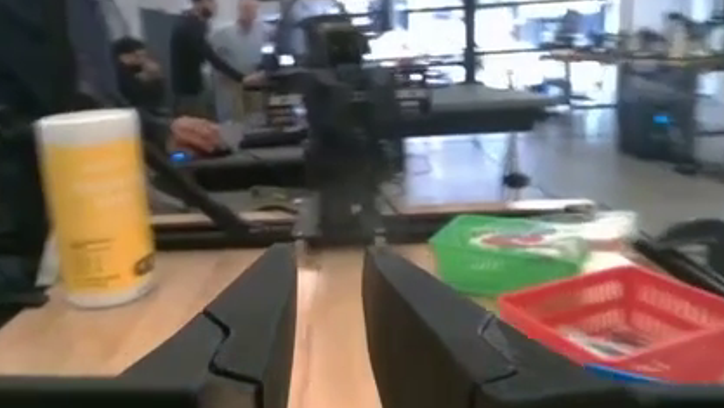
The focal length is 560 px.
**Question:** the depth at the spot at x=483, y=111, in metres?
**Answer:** 1.111 metres.

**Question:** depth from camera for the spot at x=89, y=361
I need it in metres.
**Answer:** 0.499 metres.

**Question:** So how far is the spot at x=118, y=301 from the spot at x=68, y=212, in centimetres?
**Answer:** 11.4 centimetres.

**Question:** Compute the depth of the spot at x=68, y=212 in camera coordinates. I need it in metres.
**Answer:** 0.571 metres.

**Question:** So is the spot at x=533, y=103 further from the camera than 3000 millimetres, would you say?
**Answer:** No.

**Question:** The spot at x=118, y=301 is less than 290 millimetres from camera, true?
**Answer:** No.

